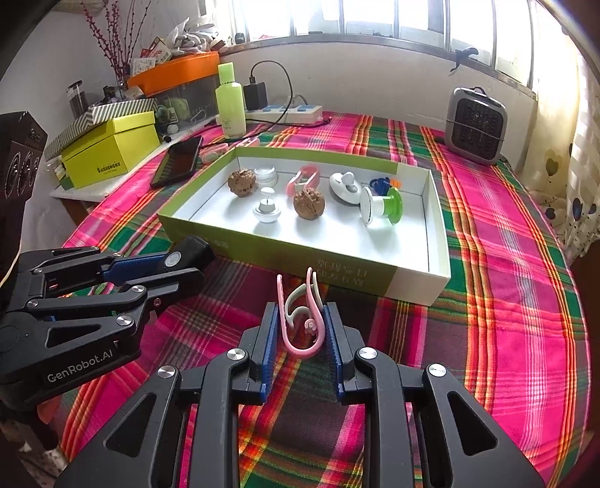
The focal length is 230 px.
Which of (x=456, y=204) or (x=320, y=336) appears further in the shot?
(x=456, y=204)

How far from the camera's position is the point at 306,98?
548mm

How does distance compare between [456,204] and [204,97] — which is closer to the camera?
[456,204]

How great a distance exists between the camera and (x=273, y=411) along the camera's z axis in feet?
0.36

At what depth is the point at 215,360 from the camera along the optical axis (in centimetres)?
7.4

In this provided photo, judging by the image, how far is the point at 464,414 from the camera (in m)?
0.04

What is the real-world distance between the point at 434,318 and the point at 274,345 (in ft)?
0.39

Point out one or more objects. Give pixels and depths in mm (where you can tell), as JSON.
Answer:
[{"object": "pink clip", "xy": [302, 319]}, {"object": "green box", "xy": [337, 268], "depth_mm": 149}]

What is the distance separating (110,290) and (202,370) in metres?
0.18

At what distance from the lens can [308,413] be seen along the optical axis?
0.11 metres

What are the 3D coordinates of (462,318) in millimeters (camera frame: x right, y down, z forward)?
(123, 50, 136)

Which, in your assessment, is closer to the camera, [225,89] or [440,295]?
[440,295]

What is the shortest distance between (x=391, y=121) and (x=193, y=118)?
0.53m

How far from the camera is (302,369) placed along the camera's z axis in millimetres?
128

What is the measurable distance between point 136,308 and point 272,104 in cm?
68.4

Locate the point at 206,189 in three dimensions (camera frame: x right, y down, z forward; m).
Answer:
(-0.105, -0.071, 0.242)

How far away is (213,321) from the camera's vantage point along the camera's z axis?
0.15 metres

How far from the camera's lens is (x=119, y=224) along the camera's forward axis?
0.815ft
